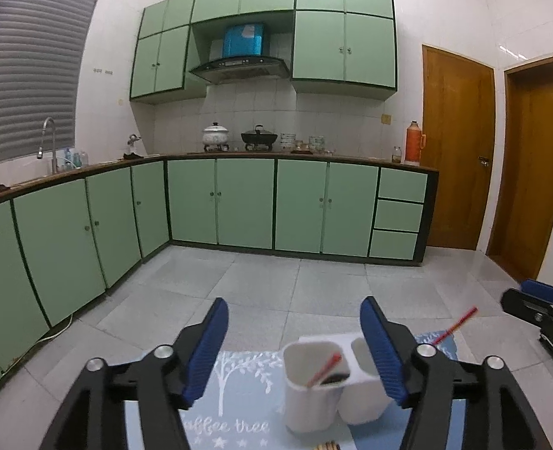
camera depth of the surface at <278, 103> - 2.1 m
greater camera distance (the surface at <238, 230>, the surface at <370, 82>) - the surface at <238, 230>
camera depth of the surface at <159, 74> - 1.8 m
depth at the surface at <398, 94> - 1.9 m
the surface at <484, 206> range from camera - 2.0 m
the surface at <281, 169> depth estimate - 1.8 m
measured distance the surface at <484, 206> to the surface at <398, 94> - 1.5 m
